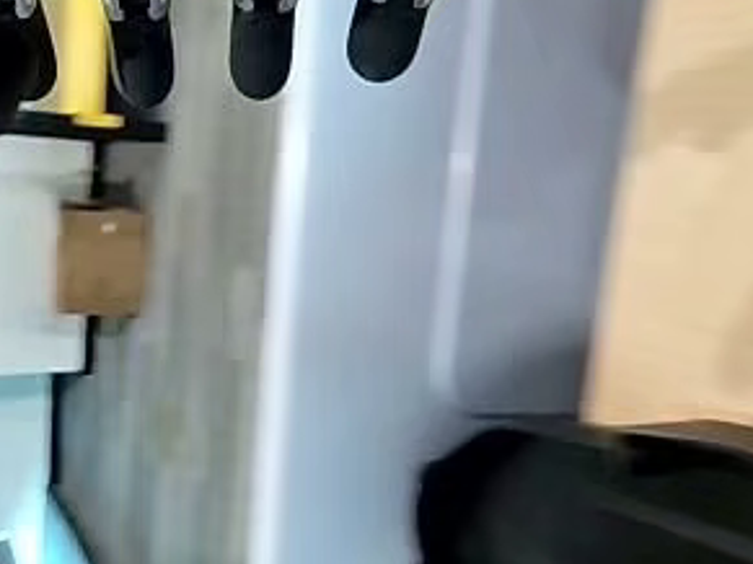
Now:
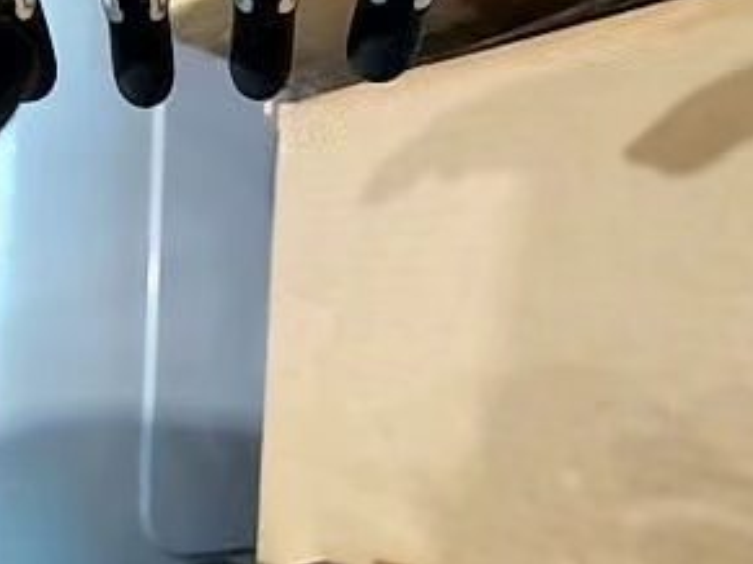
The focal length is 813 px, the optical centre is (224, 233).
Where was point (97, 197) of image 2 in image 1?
[425, 42]
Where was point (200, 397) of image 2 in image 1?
[524, 252]
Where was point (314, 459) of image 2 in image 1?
[686, 317]
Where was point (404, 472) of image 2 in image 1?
out of view
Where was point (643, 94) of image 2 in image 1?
out of view
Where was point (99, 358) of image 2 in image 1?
[423, 211]
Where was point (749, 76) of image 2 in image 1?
out of view
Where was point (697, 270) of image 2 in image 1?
out of view
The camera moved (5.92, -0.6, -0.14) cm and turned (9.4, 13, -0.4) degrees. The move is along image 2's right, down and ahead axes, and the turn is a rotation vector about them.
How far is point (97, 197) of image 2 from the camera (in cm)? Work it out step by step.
Match in image 1: (425, 42)
Lens distortion: small
With the camera's turn undone = (425, 42) rotated by (-9.4, -13, 0.4) degrees = (235, 183)
Parallax in x = 235 − 97 = 138 px
Pixels from centre = 235 − 224 = 11 px
Depth = (focal length × move right − pixels from centre × move ahead) ÷ parallax = (813 × 5.92 − 11 × (-0.14)) ÷ 138 = (4812.96 − (-1.54)) ÷ 138 = 4814.5 ÷ 138 = 34.9 cm
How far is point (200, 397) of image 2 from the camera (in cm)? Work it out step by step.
Match in image 1: (524, 252)
Lens distortion: small
With the camera's turn undone = (524, 252) rotated by (-9.4, -13, 0.4) degrees = (330, 384)
Parallax in x = 330 − 200 = 130 px
Pixels from centre = 330 − 224 = 106 px
Depth = (focal length × move right − pixels from centre × move ahead) ÷ parallax = (813 × 5.92 − 106 × (-0.14)) ÷ 130 = (4812.96 − (-14.84)) ÷ 130 = 4827.8 ÷ 130 = 37.1 cm
